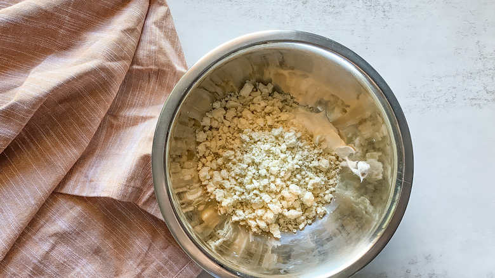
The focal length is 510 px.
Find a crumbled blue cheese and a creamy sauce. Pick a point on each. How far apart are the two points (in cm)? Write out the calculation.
Crumbled blue cheese: at (264, 162), depth ≈ 43.3 cm
Creamy sauce: at (330, 139), depth ≈ 45.3 cm
Difference across the image ≈ 6.2 cm
Depth difference = 45.3 − 43.3 = 2.0 cm
Distance = √(difference across the image² + depth difference²) = √(6.2² + 2.0²) = 6.5 cm
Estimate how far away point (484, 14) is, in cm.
49.6
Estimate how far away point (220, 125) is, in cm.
45.3
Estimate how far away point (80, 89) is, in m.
0.433
